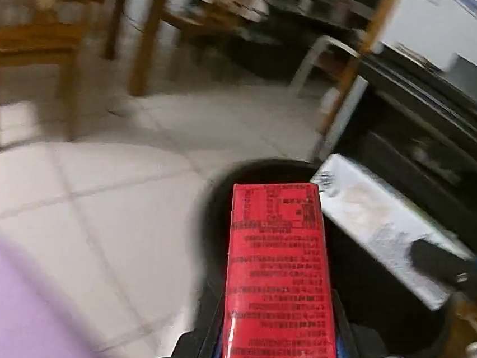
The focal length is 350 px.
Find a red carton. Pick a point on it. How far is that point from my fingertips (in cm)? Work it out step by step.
Where the fingertips would meet: at (278, 310), depth ≈ 13.1 cm
Red carton: at (277, 320), depth ≈ 8.5 cm
Forward = object depth - fingertip depth = 8.5 - 13.1 = -4.6 cm
Right of the fingertips ≈ 0.0 cm
Down from the fingertips ≈ -0.9 cm
Straight-line distance = √(forward² + right² + down²) = √((-4.6)² + 0.0² + (-0.9)²) = 4.7 cm
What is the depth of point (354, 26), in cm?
432.8
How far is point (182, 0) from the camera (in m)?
2.821
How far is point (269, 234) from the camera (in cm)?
10.3
